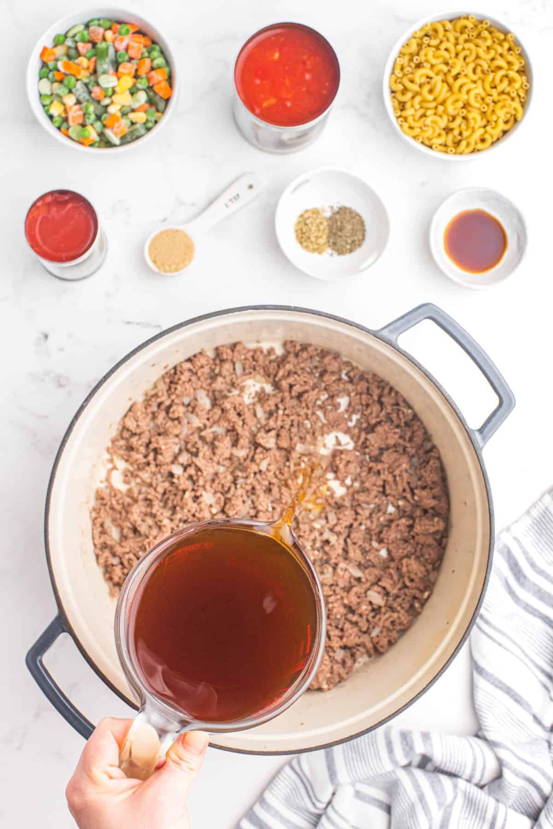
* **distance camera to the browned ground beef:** 83 cm
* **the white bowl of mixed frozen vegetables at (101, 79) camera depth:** 81 cm
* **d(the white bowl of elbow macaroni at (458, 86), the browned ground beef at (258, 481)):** 33 cm
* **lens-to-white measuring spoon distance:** 83 cm
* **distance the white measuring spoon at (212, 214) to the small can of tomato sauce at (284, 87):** 10 cm
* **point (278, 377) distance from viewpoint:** 83 cm
